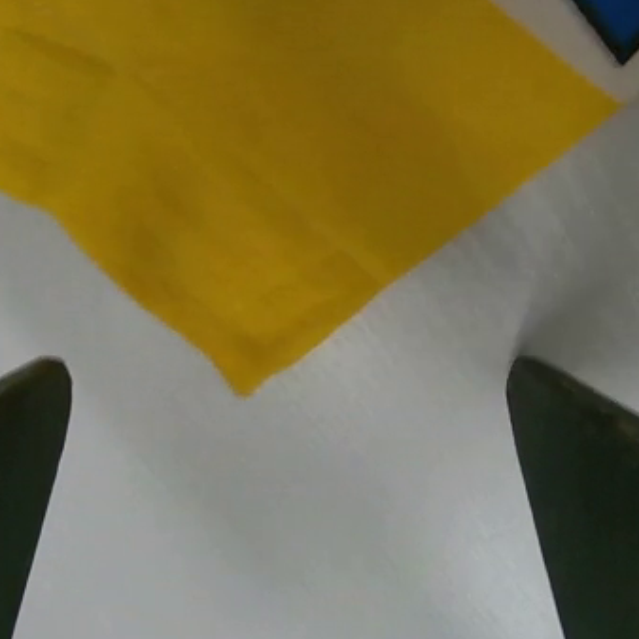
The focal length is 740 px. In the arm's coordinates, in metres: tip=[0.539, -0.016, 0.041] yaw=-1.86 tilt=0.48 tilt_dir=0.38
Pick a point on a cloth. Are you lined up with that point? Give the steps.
Cloth: at (157, 25)
Where the gripper would land: (302, 338)
Error right in the picture ≈ -0.024 m
Error up in the picture ≈ 0.065 m
Picture right, in the arm's axes = (cos(yaw), sin(yaw)) = (cos(-1.86), sin(-1.86)) = (-0.285, -0.958)
Picture up, in the arm's axes = (-sin(yaw), cos(yaw)) = (0.958, -0.285)
Move = error right × picture right + error up × picture up = -0.024 × (-0.285, -0.958) + 0.065 × (0.958, -0.285) = (0.069, 0.004) m
Target = tip + move = (0.539, -0.016) + (0.069, 0.004) = (0.608, -0.012) m
Length of the move = √(0.069² + 0.004²) = 0.069 m
Lined up (within 0.02 m)? 0.069 ≥ 0.02, so no
